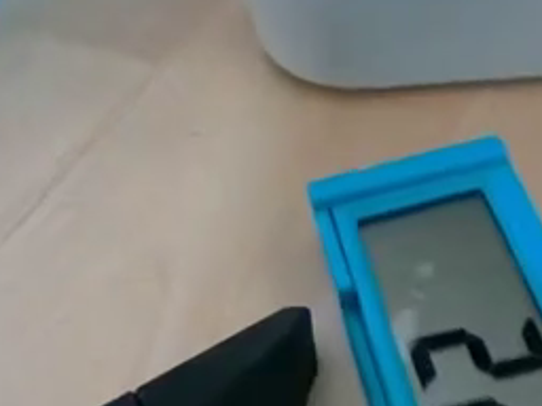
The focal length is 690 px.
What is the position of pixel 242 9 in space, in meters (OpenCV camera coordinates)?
(-0.006, -0.047, 0.174)

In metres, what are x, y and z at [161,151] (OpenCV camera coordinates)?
(-0.021, -0.010, 0.147)

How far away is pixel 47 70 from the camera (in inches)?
6.68

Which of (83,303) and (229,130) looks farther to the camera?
(229,130)

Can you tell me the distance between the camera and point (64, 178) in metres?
0.15

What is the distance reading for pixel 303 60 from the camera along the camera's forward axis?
0.14m

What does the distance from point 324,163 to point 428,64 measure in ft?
0.10

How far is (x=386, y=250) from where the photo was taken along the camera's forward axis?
10.7cm

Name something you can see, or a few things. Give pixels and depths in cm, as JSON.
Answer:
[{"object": "teal rectangle", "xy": [485, 354], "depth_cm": 9.2}]

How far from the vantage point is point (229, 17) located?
0.565ft

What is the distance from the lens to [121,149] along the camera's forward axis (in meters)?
0.15

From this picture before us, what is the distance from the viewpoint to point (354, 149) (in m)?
0.14

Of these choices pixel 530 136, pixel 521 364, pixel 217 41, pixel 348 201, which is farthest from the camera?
pixel 217 41

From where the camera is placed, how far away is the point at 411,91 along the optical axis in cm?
14.6

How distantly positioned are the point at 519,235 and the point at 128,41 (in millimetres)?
108

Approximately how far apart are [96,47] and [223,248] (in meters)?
0.07

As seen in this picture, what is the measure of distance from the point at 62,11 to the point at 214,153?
6.6cm

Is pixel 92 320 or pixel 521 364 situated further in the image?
pixel 92 320
